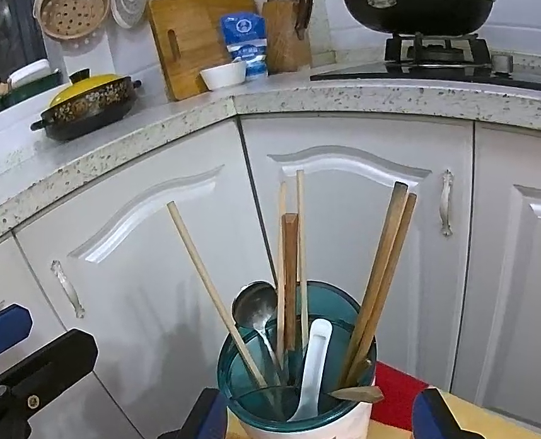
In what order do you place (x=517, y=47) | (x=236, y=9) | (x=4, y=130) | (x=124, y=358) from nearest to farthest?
(x=124, y=358)
(x=517, y=47)
(x=4, y=130)
(x=236, y=9)

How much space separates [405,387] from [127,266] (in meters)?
0.479

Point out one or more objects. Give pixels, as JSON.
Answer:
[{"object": "stove", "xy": [530, 76]}]

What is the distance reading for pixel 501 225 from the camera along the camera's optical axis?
49.0 centimetres

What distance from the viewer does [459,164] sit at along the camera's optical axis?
0.498 metres

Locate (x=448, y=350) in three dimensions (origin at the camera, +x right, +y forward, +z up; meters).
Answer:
(0.339, 0.654, -0.242)

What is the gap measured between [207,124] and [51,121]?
1.415ft

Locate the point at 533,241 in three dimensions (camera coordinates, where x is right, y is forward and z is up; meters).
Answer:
(0.369, 0.462, -0.015)

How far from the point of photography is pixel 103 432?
60.2 cm

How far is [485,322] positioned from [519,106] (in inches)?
14.81

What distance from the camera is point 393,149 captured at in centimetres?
56.3

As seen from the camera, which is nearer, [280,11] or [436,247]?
[436,247]

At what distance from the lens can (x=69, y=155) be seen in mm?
599

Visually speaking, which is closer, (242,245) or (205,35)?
(242,245)

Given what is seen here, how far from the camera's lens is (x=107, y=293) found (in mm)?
601

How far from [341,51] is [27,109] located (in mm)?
935

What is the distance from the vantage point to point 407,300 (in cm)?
67.5

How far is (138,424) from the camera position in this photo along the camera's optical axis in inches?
26.13
